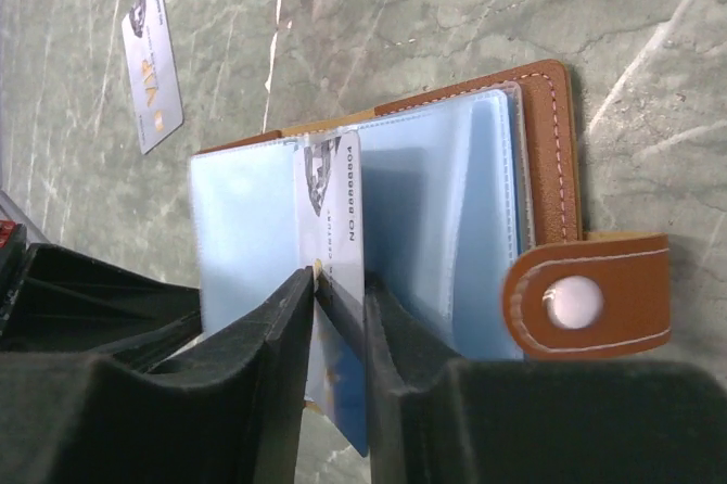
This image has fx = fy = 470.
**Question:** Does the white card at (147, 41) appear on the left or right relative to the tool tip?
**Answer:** Left.

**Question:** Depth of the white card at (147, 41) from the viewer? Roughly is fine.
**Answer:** Approximately 266 mm.

